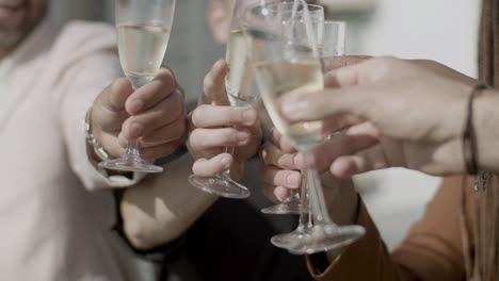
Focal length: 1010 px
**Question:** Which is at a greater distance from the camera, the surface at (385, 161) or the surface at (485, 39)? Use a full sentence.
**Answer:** As for the surface at (385, 161) and the surface at (485, 39), the farther away is the surface at (485, 39).

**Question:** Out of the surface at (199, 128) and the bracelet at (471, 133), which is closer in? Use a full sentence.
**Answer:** From the camera's viewpoint, the closer of the surface at (199, 128) and the bracelet at (471, 133) is the bracelet at (471, 133).

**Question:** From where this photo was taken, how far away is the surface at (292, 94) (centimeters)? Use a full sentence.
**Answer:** Looking through the camera, the surface at (292, 94) is about 70.0 centimeters away.

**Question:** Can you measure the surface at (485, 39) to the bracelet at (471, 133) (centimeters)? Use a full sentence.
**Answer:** Going straight from the surface at (485, 39) to the bracelet at (471, 133) covers 31.2 centimeters.

